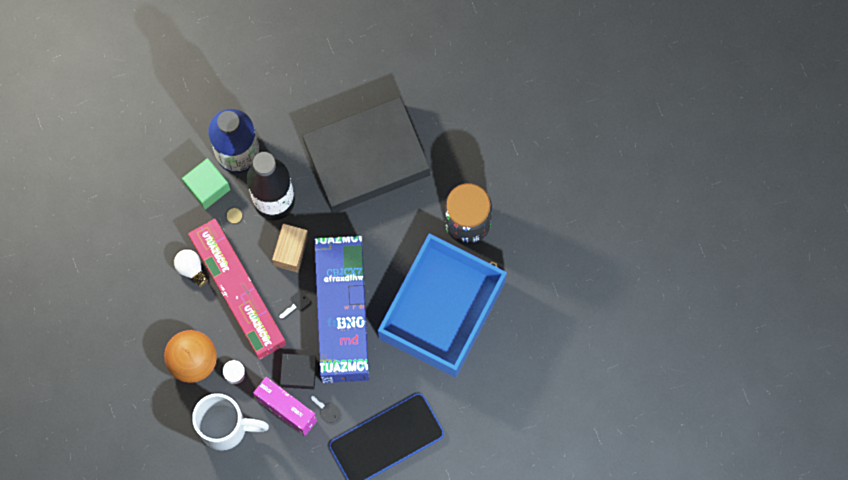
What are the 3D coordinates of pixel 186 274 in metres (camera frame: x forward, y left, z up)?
(3.956, 0.340, -0.049)

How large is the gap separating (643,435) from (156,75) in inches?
34.73

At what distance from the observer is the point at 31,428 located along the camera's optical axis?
12.917ft

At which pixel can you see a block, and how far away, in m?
[298,371], 3.922 m

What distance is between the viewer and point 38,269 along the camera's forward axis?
3.985 metres

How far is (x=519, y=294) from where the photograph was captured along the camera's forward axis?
13.032ft

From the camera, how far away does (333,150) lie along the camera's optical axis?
3.970 metres

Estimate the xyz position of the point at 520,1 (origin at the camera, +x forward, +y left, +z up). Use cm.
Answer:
(406.4, -14.2, 35.1)

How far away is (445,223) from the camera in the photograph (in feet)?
13.010

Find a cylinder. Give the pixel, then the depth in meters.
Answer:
(234, 372), 3.926 meters

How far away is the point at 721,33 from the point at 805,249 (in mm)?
343

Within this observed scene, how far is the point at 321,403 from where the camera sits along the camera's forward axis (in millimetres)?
3939

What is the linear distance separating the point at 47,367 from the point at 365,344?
1.518ft

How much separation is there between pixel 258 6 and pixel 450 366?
0.620 meters

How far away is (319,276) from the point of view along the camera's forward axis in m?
3.910

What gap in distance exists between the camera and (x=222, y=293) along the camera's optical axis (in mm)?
3937
